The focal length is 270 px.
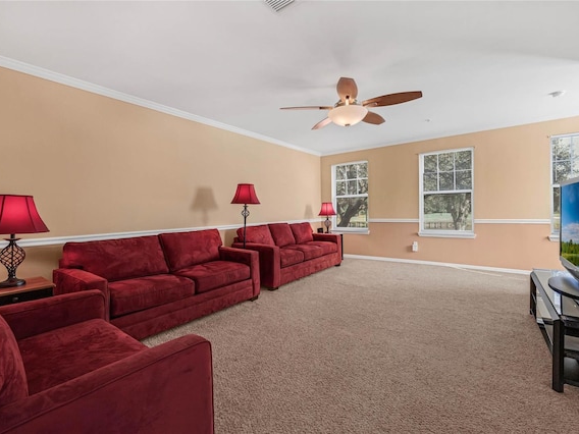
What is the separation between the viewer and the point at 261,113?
12.6 feet

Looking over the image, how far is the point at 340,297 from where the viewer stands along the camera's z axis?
338 centimetres

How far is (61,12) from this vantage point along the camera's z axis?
1.91 metres

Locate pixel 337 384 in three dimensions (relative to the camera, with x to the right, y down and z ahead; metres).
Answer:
(0.31, 1.06, 1.73)

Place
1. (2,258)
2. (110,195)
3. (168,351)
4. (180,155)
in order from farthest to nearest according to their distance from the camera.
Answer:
(180,155)
(110,195)
(2,258)
(168,351)

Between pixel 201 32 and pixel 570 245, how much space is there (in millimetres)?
3414

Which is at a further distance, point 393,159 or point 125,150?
point 393,159

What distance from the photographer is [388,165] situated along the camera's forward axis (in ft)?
18.3

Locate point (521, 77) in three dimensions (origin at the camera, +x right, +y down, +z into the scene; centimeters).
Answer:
(246, -148, 286)

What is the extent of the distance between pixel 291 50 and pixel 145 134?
2124 mm

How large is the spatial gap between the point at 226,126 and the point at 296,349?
3.46 metres

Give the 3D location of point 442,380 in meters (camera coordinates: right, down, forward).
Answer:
(0.99, 1.06, 1.75)

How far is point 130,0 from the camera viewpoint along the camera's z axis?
70.4 inches

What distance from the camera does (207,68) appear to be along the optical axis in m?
2.64

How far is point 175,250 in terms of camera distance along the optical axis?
3.22m

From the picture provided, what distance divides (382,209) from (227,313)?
3933 millimetres

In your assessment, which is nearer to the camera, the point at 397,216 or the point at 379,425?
the point at 379,425

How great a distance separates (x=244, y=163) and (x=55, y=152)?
2475mm

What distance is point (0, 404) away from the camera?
74 centimetres

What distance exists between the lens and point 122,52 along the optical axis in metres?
2.36

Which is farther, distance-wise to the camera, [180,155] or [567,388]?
[180,155]

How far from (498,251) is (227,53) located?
4.95 m

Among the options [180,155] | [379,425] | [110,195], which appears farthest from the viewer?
[180,155]
